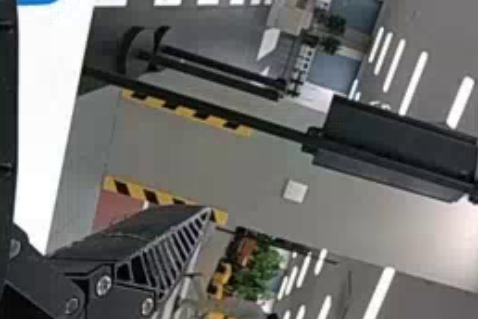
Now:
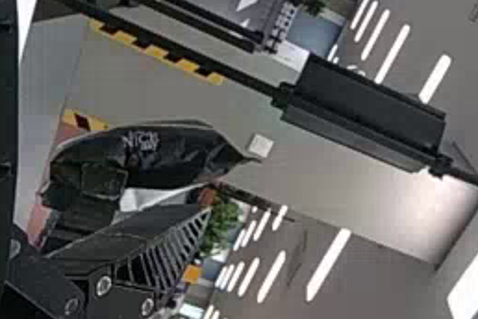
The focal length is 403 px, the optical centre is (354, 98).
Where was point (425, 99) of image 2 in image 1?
[453, 125]
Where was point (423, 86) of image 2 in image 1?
[449, 112]
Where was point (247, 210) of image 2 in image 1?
[287, 257]
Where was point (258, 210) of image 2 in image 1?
[298, 255]
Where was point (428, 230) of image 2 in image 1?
[476, 261]
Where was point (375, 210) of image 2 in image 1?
[417, 245]
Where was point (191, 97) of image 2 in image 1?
[222, 151]
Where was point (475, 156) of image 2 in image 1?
out of view
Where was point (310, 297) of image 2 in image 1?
out of view
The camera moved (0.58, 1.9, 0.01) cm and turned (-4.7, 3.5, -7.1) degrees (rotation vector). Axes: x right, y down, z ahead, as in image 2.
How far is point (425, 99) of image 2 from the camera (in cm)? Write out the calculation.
Same point in image 1: (453, 125)
Lens distortion: small
With the camera's turn undone = (453, 125) rotated by (4.7, -3.5, 7.1) degrees = (425, 102)
Disparity in y = 102 - 99 = 3 px, too small to triangulate
Depth ≈ 435.3 cm
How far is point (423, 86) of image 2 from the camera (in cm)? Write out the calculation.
Same point in image 1: (449, 112)
Lens distortion: small
With the camera's turn undone = (449, 112) rotated by (4.7, -3.5, 7.1) degrees = (423, 89)
Disparity in y = 89 - 86 = 3 px, too small to triangulate
Depth ≈ 456.8 cm
